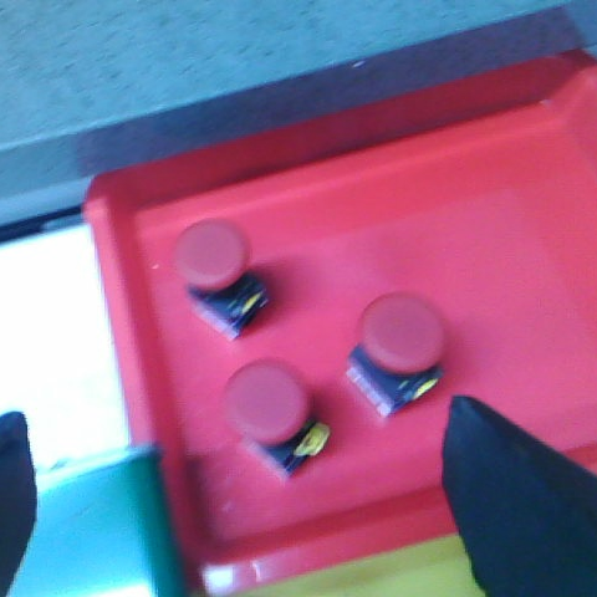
<question>If the gripper's fingertips can go 50 centimeters, is the red tray seen at (478, 193) too far away to reach in a straight line? Reply YES or NO.</question>
<answer>NO</answer>
<question>Moving left or right — which one takes the gripper toward the red-capped button seen at (213, 251)?</question>
<answer>left</answer>
<question>Is the robot hand farther left than the red button seen at (268, 403)? Reply YES or NO.</question>
<answer>YES</answer>
<question>Image-space vertical direction of the red-capped button seen at (213, 251) relative to the red button seen at (268, 403): up or down?</question>
<answer>up</answer>
